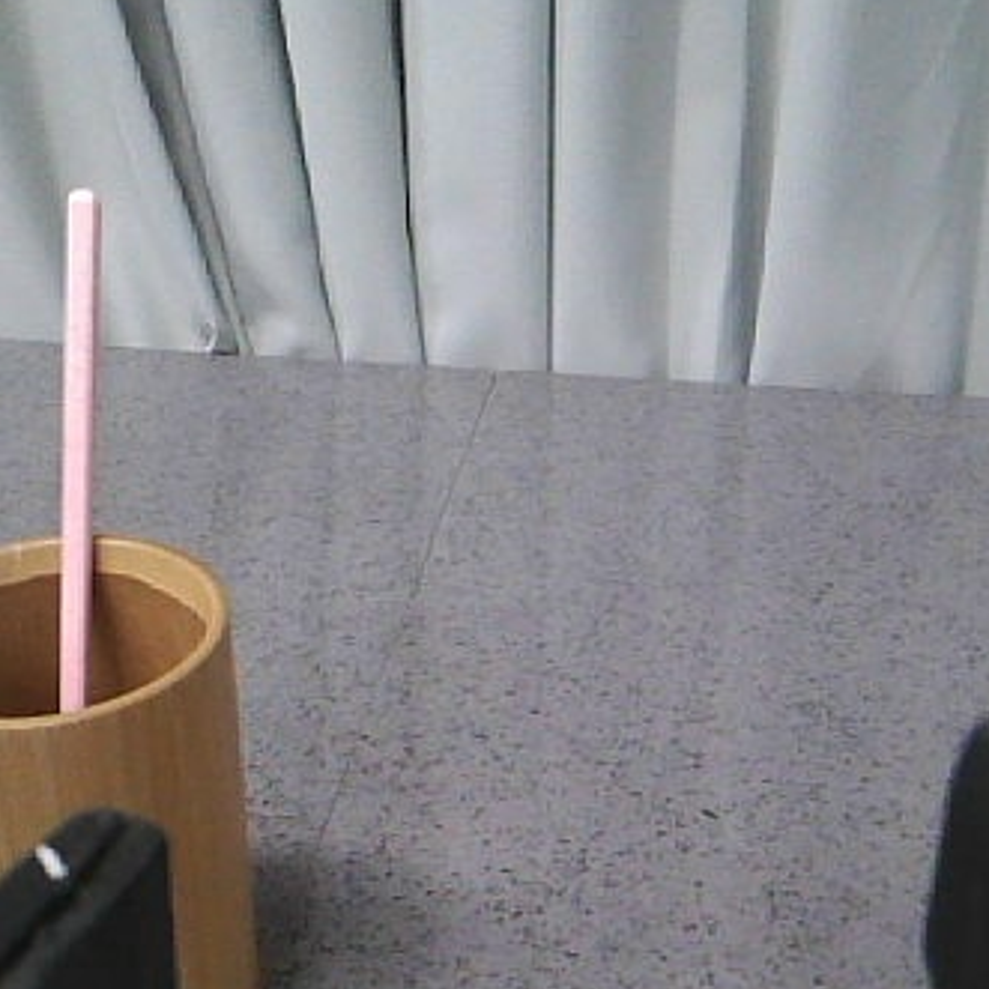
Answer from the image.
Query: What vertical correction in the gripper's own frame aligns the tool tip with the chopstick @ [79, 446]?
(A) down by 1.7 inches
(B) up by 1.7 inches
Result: (A)
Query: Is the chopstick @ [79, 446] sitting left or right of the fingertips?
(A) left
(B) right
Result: (A)
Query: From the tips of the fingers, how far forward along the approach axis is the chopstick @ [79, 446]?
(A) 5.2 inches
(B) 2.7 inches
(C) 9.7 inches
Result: (C)
